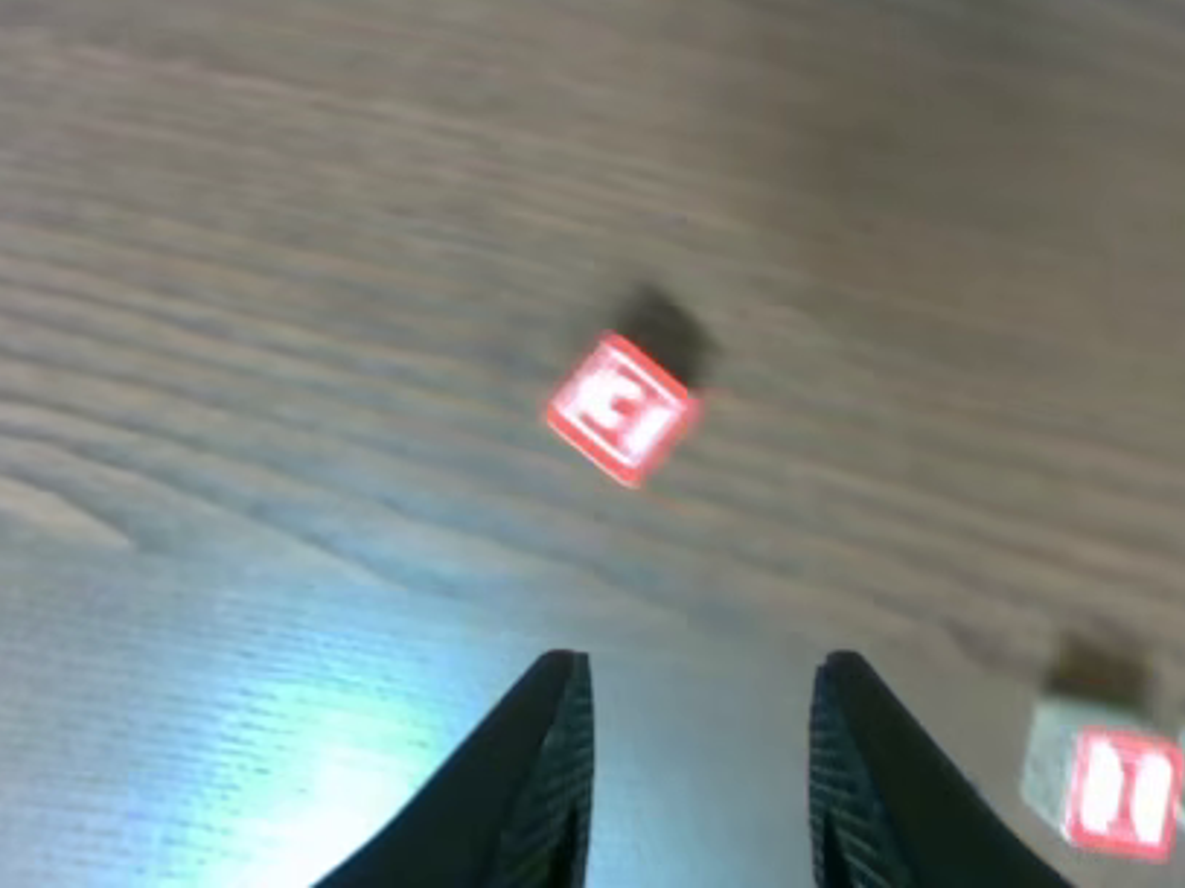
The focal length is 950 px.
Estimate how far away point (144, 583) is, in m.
0.268
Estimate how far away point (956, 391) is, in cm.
28.7
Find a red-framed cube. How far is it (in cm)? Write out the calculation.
Position in the image: (624, 409)
Endpoints: (576, 372), (668, 449)
Apparent size = √((668 - 576)² + (449 - 372)²) = 120 px
True size ≈ 3.1 cm
Depth = focal length · true size / apparent size = 950 · 3.1 / 120 = 24.5 cm
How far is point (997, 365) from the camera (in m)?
0.289
